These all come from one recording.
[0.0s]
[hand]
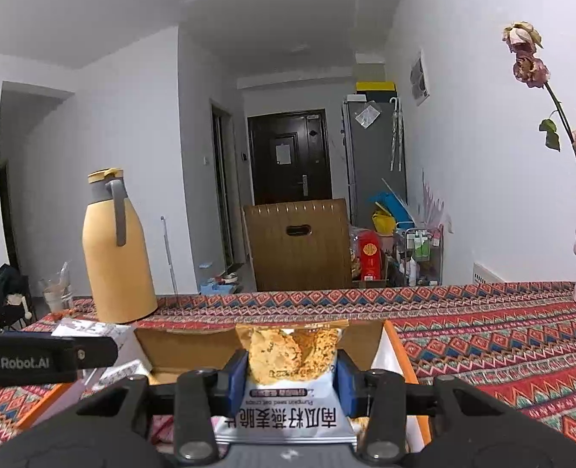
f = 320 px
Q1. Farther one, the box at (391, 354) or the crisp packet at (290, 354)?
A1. box

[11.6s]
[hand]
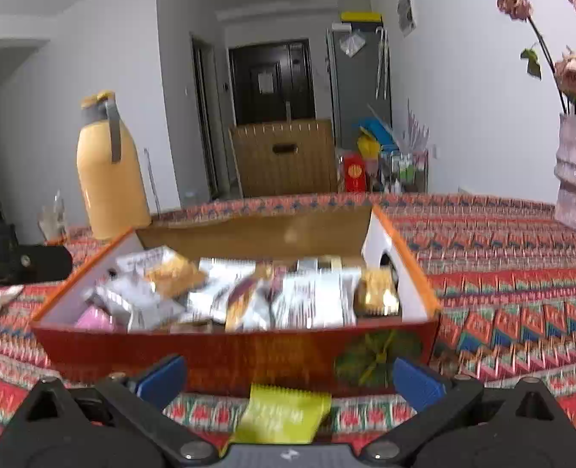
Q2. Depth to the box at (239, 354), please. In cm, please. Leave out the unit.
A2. 19

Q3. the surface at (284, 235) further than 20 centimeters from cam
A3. yes

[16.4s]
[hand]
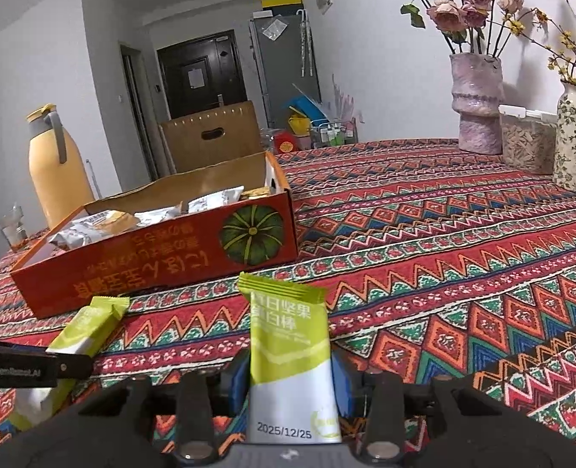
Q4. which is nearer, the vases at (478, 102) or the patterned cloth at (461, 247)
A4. patterned cloth

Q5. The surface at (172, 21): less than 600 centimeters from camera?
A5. yes

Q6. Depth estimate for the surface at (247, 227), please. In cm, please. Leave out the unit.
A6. 28

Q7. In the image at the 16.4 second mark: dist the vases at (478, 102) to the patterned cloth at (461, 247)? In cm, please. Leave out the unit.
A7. 49

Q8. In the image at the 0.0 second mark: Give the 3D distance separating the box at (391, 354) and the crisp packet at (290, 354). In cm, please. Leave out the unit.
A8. 20

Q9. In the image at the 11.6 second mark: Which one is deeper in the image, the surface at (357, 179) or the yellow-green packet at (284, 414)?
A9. surface at (357, 179)

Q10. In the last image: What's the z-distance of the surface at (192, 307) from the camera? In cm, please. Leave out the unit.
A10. 26

